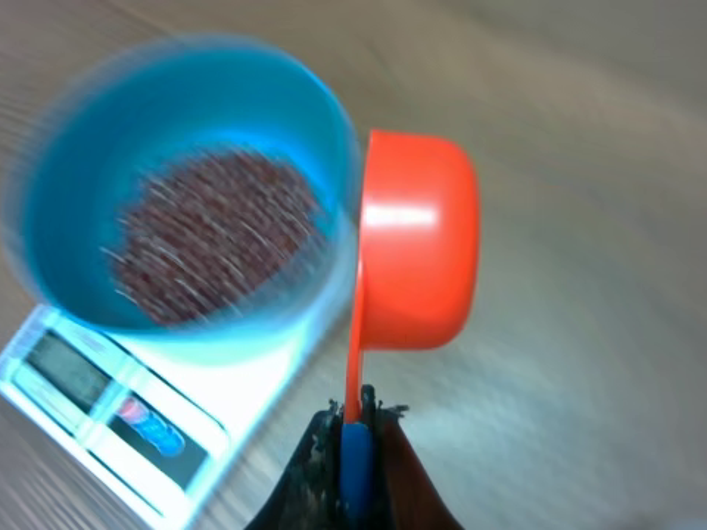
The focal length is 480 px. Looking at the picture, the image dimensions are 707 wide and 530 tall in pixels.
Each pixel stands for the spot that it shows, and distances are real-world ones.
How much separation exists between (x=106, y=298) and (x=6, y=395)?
12.6 centimetres

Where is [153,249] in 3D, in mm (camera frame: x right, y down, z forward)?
(-112, -9, 272)

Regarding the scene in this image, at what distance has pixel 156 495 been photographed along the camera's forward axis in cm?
25.7

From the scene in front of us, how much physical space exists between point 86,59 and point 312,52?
203 mm

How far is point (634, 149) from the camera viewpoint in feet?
1.092

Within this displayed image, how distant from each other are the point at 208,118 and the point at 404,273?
0.775 feet

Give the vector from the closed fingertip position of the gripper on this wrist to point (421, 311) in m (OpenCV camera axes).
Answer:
(0.012, -0.024, 0.011)

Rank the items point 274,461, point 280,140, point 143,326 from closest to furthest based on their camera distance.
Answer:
point 143,326, point 274,461, point 280,140

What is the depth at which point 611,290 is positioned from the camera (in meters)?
0.293

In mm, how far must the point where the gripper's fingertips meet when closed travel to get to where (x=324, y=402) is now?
195

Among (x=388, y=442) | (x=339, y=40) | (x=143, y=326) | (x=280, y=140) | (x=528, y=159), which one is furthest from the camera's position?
(x=339, y=40)

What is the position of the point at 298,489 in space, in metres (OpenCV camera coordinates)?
(-0.007, 0.029, 0.063)

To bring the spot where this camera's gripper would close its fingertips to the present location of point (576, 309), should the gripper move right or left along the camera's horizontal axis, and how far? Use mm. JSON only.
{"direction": "right", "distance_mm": 135}

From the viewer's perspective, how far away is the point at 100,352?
0.949 feet

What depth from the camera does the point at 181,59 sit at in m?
0.265

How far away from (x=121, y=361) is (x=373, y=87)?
26.7cm

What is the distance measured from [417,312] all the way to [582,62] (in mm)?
356

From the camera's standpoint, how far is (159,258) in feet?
0.881

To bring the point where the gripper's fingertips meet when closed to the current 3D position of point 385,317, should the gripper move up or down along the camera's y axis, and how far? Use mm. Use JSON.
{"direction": "up", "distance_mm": 23}

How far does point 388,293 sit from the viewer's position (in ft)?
0.340

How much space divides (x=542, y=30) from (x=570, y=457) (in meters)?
0.328

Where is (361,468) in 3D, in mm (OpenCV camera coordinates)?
(1, 31, 73)

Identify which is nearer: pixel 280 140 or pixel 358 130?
pixel 280 140

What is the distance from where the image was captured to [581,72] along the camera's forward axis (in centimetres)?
36.5

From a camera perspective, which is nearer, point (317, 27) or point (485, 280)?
point (485, 280)

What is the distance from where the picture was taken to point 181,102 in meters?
0.284

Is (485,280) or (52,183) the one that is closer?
(52,183)
